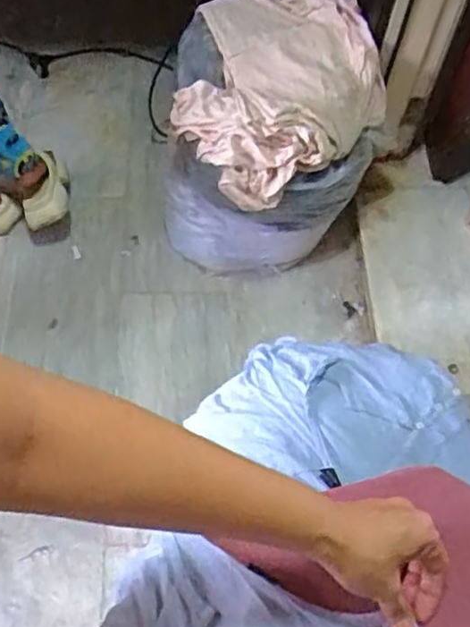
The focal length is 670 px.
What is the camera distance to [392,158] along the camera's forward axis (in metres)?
1.864

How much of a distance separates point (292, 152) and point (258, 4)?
46.2 cm

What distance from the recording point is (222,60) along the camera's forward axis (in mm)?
1508

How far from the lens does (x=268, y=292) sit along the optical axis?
63.83 inches

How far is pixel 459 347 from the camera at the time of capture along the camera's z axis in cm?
155.5

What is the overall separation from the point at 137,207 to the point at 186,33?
1.485ft

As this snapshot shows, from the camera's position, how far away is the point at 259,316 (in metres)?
1.586

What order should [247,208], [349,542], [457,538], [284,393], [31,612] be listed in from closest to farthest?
[349,542], [457,538], [284,393], [31,612], [247,208]

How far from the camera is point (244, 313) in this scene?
5.222ft

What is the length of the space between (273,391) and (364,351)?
0.151 m

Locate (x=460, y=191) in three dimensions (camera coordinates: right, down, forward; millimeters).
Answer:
(604, -326, 1828)

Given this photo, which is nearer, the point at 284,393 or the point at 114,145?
the point at 284,393

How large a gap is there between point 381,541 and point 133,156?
149.3 cm

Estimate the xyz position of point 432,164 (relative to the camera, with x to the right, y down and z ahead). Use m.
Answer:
(0.551, -0.417, 1.899)

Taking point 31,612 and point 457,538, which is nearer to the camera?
point 457,538

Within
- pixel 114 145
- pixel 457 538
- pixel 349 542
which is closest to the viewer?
pixel 349 542

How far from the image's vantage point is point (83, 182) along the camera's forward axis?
175.0 cm

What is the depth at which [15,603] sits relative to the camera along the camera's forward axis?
1247 mm

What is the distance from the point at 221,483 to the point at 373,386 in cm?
53.3

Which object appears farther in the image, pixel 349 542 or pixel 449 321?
pixel 449 321

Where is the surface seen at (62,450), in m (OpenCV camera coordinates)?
(-0.090, 0.072, 0.346)

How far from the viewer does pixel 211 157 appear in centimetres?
137.1

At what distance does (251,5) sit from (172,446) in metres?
1.446
